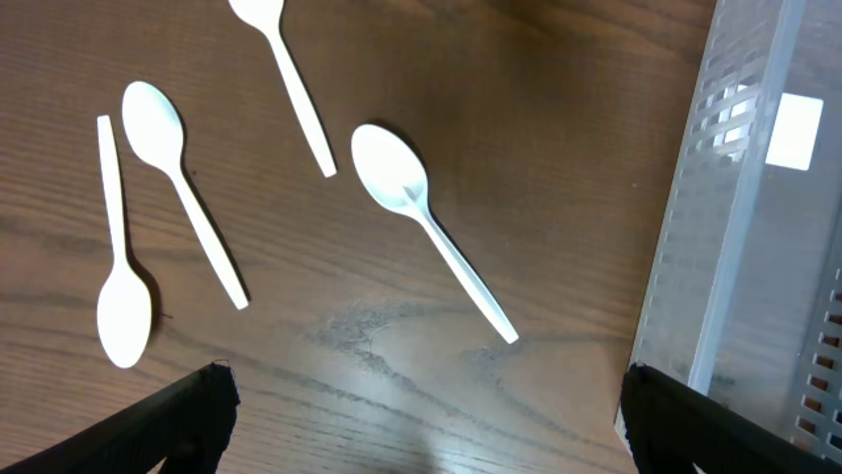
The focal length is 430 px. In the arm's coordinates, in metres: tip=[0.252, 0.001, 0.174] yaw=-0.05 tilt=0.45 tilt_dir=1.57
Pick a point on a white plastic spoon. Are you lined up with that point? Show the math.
White plastic spoon: at (124, 304)
Where the gripper would land: (430, 285)
Error right in the picture: about -0.203 m
Error up in the picture: about -0.015 m
Picture right, in the arm's axes = (cos(yaw), sin(yaw)) = (cos(-0.05), sin(-0.05)) = (0.999, -0.050)
Picture up, in the arm's axes = (-sin(yaw), cos(yaw)) = (0.050, 0.999)
Move = error right * picture right + error up * picture up = -0.203 * (0.999, -0.050) + (-0.015) * (0.050, 0.999) = (-0.204, -0.005) m
New position = tip + move = (0.252, 0.001) + (-0.204, -0.005) = (0.048, -0.004) m
Distance to move = sqrt((-0.204)^2 + (-0.005)^2) = 0.204 m
Lined up (within 0.02 m)? 0.204 >= 0.02, so no
